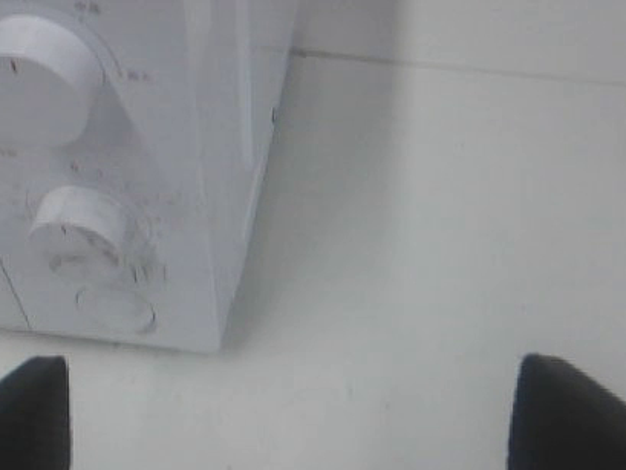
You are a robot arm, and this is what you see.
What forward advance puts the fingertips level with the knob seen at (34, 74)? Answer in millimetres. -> about 125mm
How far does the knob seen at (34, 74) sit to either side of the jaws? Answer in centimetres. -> 7.3cm to the left
